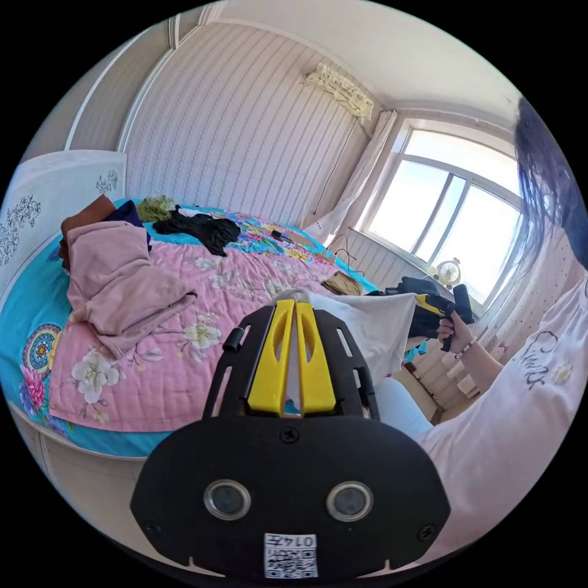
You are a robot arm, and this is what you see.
**Which is farther away in this picture, the surface at [354, 188] or the surface at [212, 365]?**
the surface at [354, 188]

**Which is farther away in this picture, the surface at [410, 233] or the surface at [323, 263]?**
the surface at [410, 233]

**Next, the distance between the surface at [256, 203] and the surface at [212, 365]. Round it. Don't use digits.**
two hundred forty centimetres

**I want to know how far the surface at [394, 192] is from the surface at [354, 188]. Round it. Don't use digits.**
sixty-six centimetres

